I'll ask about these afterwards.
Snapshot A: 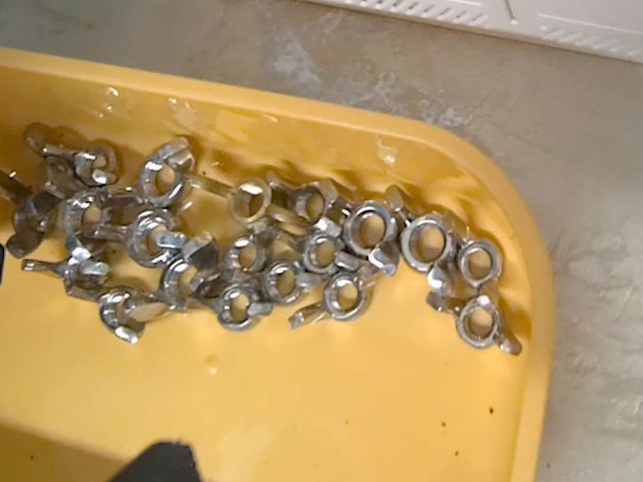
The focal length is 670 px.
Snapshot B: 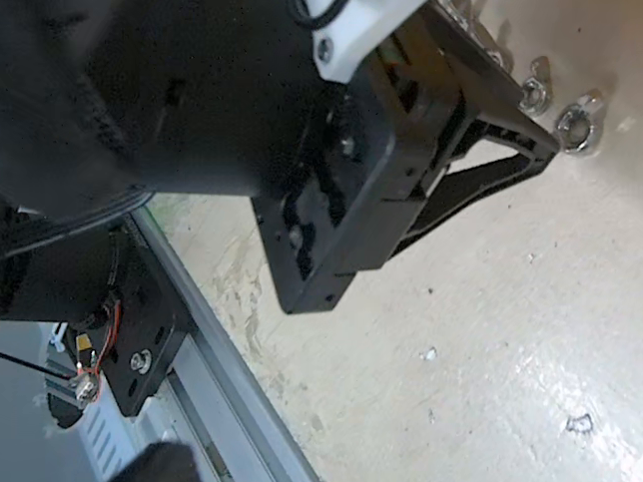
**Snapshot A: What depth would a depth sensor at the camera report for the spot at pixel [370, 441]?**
Around 25.4 cm.

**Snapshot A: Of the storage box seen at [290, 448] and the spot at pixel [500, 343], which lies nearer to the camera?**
Pretty sure it's the spot at pixel [500, 343].

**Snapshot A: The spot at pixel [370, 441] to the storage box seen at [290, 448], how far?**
Just about 2.9 cm.

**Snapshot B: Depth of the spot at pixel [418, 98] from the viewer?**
It's roughly 17.3 cm from the lens.

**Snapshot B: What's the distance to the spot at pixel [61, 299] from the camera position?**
Its depth is about 50.4 cm.

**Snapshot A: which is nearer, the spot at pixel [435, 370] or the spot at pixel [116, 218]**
It's the spot at pixel [435, 370].

